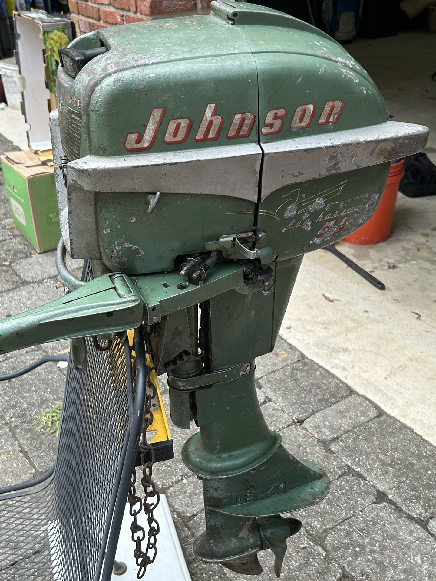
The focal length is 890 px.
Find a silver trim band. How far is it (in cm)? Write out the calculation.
Position in the image: (337, 152)
Opposite edges: (262, 169), (428, 132)
Apparent span = sqrt((428 - 262)^2 + (169 - 132)^2) = 170 px
Physical span ≈ 25.1 cm
Depth = focal length * physical span / apparent span = 890 * 25.1 / 170 = 131.4 cm
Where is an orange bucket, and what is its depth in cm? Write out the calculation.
Position in the image: (382, 212)
Opposite edges: (365, 243), (403, 159)
Apparent span = sqrt((403 - 365)^2 + (243 - 159)^2) = 92 px
Physical span ≈ 28.5 cm
Depth = focal length * physical span / apparent span = 890 * 28.5 / 92 = 275.7 cm
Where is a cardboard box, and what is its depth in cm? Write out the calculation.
Position in the image: (39, 68)
Opposite edges: (37, 150), (41, 11)
Apparent span = sqrt((41 - 37)^2 + (150 - 11)^2) = 139 px
Physical span ≈ 46.6 cm
Depth = focal length * physical span / apparent span = 890 * 46.6 / 139 = 298.4 cm
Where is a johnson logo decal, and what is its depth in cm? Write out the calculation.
Position in the image: (234, 129)
Opposite edges: (126, 138), (341, 110)
Apparent span = sqrt((341 - 126)^2 + (138 - 110)^2) = 217 px
Physical span ≈ 31.0 cm
Depth = focal length * physical span / apparent span = 890 * 31.0 / 217 = 127.1 cm
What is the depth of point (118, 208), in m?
1.293
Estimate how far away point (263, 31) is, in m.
1.329
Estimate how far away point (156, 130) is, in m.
1.263
